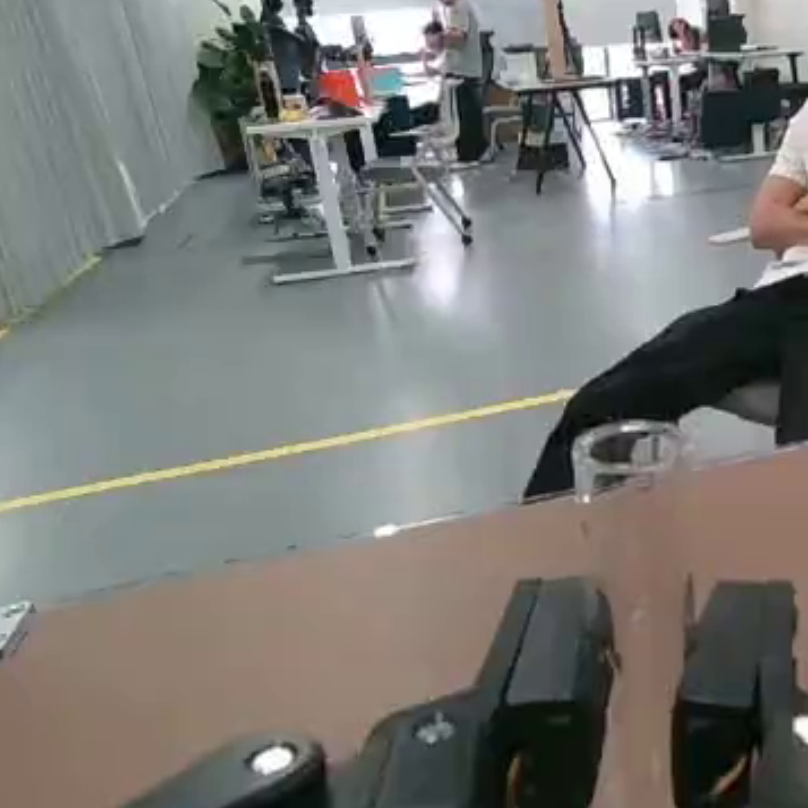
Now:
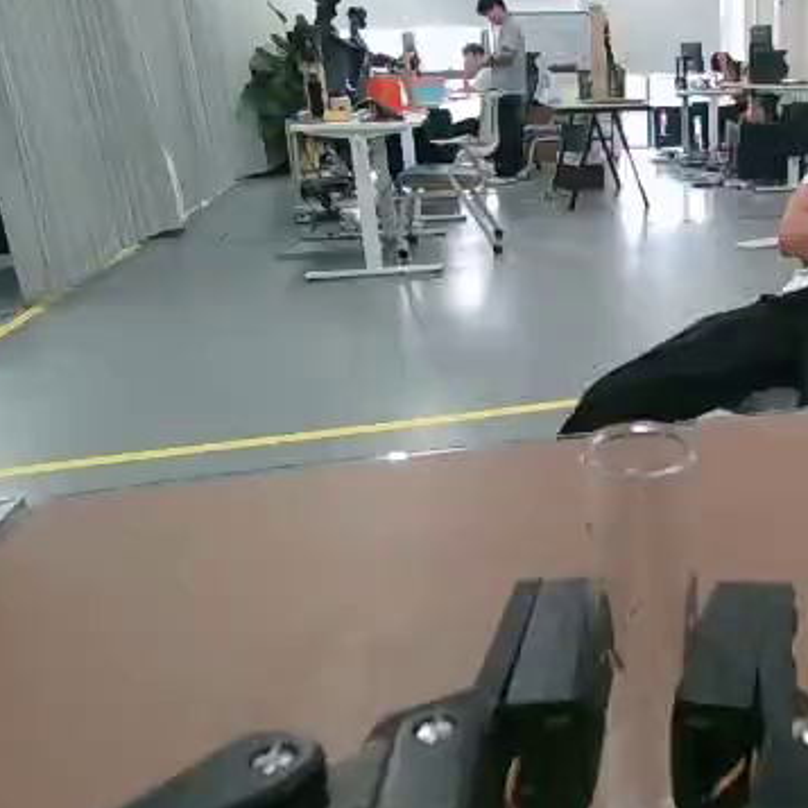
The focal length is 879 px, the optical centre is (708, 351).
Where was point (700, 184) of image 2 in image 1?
[666, 156]
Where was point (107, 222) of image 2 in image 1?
[64, 236]
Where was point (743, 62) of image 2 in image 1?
[701, 29]
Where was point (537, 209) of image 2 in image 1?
[503, 193]
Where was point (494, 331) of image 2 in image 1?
[471, 326]
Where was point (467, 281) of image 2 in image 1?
[439, 275]
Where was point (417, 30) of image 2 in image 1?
[366, 13]
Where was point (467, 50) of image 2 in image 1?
[421, 31]
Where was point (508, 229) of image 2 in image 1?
[475, 217]
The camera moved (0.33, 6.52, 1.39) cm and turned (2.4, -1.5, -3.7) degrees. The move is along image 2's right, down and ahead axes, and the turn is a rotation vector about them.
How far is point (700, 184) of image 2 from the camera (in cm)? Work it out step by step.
Match in image 1: (666, 156)
Lens distortion: small
Corrected for the turn = (666, 156) rotated by (-2.4, 1.5, 3.7) degrees = (701, 193)
Parallax in y = 193 - 184 = 9 px, too small to triangulate
Depth: about 703.4 cm
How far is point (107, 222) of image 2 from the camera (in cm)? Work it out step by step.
Match in image 1: (64, 236)
Lens distortion: too large to triangulate
Depth: about 472.4 cm
